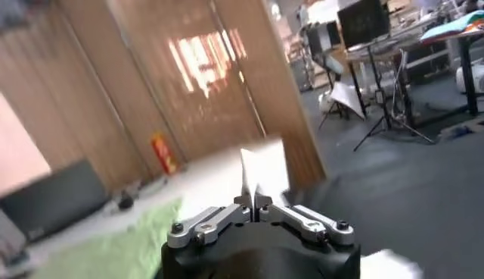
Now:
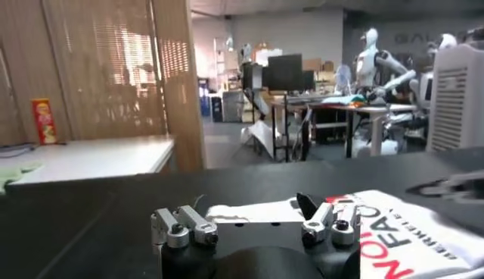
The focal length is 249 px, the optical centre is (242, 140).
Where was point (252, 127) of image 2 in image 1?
[331, 92]
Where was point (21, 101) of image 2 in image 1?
[139, 141]
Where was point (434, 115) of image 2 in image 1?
out of view
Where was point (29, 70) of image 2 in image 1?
[137, 113]
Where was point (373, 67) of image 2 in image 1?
out of view
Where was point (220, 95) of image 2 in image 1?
hidden
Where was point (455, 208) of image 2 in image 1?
out of view
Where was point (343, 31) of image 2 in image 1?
out of view
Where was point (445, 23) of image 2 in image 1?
out of view
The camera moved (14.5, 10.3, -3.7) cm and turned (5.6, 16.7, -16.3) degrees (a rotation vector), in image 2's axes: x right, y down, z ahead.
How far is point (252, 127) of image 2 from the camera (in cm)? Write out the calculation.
In image 1: (331, 92)
Lens distortion: small
Corrected for the turn = (331, 92) rotated by (-5.6, -16.7, 16.3) degrees = (261, 134)
Parallax in x = 261 − 252 = 9 px, too small to triangulate
Depth ≈ 339.3 cm
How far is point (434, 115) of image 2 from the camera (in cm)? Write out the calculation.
In image 1: out of view, so can't triangulate
Depth ≈ 144.5 cm
